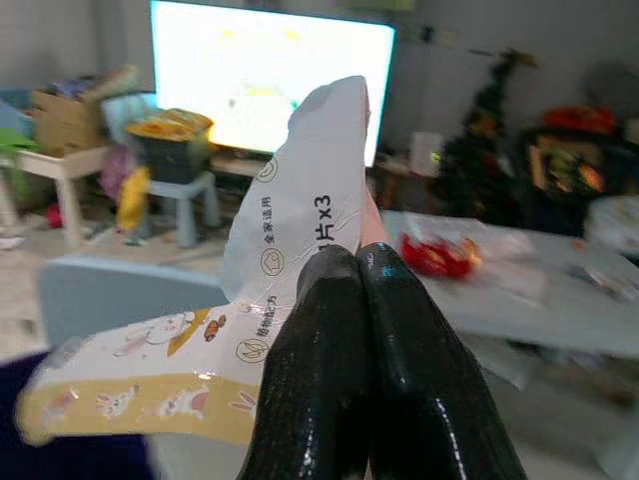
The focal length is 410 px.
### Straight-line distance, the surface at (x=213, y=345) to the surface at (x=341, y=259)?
It's about 0.059 m.

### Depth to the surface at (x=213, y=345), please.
0.121 m, roughly.

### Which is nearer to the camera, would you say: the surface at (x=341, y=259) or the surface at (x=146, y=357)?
Closer: the surface at (x=341, y=259)

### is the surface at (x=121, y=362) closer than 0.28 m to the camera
yep

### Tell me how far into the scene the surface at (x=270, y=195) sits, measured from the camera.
It's 0.135 m away.

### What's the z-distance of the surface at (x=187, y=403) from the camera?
Roughly 0.106 m from the viewpoint.

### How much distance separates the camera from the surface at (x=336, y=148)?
The surface at (x=336, y=148) sits about 0.126 m away.

